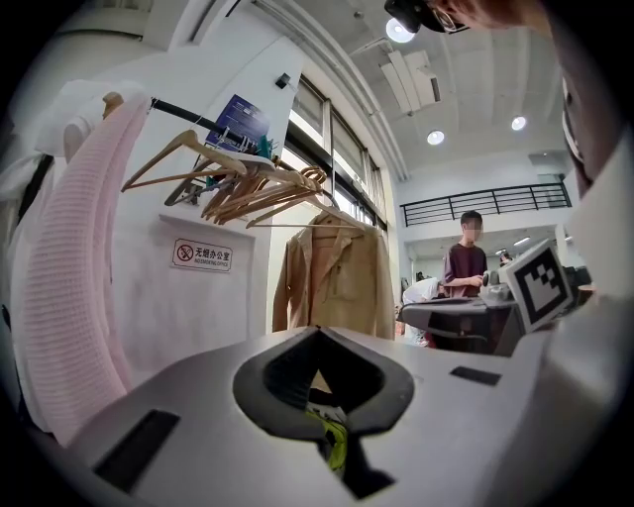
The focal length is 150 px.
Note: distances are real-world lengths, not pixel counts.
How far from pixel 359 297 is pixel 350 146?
11.591 ft

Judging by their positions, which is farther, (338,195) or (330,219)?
(338,195)

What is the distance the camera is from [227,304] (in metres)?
0.602

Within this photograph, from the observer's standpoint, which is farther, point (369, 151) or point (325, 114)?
point (369, 151)

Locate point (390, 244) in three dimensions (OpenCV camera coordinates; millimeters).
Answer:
(1753, -209, 3356)

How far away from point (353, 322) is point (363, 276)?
0.172m

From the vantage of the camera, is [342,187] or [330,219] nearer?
[330,219]

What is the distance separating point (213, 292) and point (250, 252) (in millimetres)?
258

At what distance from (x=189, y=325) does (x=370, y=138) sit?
14.208ft

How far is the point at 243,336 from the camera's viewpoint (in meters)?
0.629

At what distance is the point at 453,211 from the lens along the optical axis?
306.9cm

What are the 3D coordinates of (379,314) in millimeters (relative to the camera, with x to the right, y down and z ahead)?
(211, 208, 462)

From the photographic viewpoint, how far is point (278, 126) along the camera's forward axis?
2.880 feet

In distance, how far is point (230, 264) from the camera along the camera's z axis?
0.634 m

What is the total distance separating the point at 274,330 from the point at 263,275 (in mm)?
278

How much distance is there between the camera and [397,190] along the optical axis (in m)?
4.075

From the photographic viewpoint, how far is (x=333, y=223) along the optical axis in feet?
2.227

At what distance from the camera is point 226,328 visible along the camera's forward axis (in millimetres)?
580

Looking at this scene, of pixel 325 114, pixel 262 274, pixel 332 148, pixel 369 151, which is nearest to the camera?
pixel 262 274

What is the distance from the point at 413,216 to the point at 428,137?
7.649 ft

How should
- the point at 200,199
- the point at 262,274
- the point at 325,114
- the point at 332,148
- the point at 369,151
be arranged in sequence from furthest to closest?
1. the point at 369,151
2. the point at 325,114
3. the point at 332,148
4. the point at 262,274
5. the point at 200,199

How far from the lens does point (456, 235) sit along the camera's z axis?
3.001 m

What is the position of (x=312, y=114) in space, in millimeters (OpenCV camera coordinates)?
(-84, -2477, 2106)
